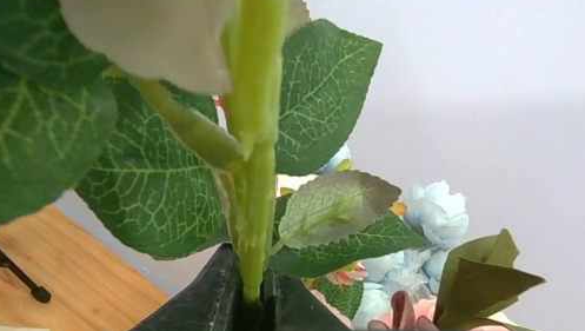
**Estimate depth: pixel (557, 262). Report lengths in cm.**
56.8 centimeters

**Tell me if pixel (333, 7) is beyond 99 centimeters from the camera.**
nope

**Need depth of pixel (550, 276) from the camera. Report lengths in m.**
0.574 meters

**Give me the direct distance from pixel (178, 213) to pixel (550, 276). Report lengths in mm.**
566 millimeters

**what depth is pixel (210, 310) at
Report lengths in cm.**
9.1 centimeters

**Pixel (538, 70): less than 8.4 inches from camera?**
nope

